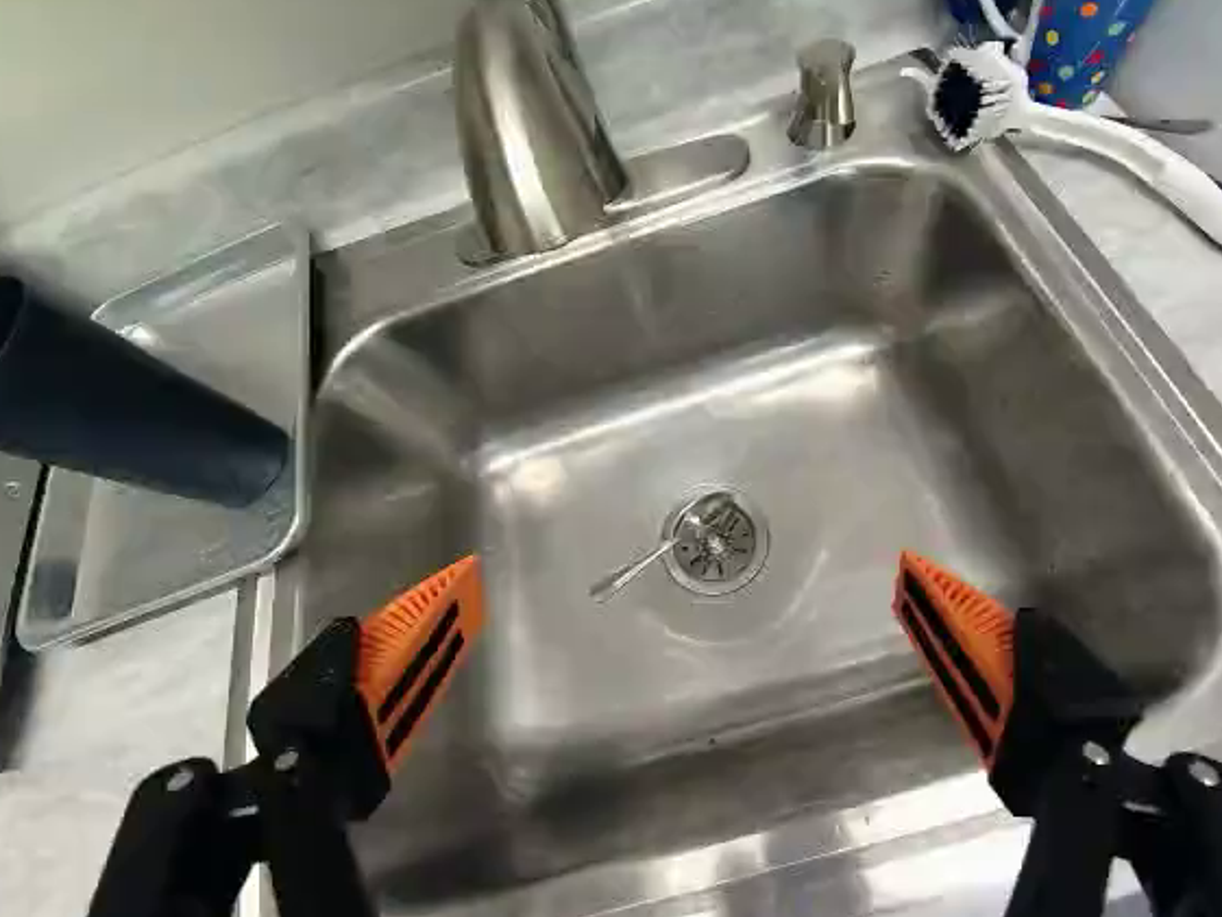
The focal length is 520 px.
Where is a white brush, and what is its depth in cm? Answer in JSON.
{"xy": [976, 96], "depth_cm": 36.2}
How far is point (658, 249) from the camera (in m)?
0.442
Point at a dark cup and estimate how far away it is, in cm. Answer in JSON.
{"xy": [144, 436], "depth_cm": 30.2}
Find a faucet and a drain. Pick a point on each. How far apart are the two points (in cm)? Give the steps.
Faucet: at (550, 179), depth ≈ 19.0 cm
Drain: at (715, 556), depth ≈ 53.1 cm
Gap in the image plane ≈ 22.5 cm
Depth gap = 53.1 - 19.0 = 34.1 cm
Distance = √(gap in the image plane² + depth gap²) = √(22.5² + 34.1²) = 40.9 cm
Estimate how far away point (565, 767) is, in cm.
46.1
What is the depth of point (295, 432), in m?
0.387
